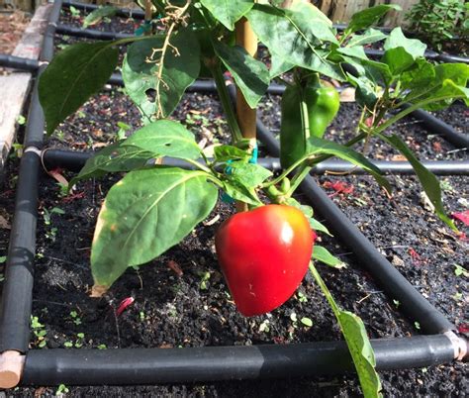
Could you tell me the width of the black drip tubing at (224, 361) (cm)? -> Around 2.5 cm.
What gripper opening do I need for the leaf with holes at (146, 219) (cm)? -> Around 5.5 cm.
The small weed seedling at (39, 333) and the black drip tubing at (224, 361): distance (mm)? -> Around 154 mm.
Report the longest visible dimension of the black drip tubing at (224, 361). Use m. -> Around 0.328 m.
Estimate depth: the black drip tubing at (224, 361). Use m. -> Around 0.630 m.
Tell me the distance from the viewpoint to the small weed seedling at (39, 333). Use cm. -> Around 66.4 cm.
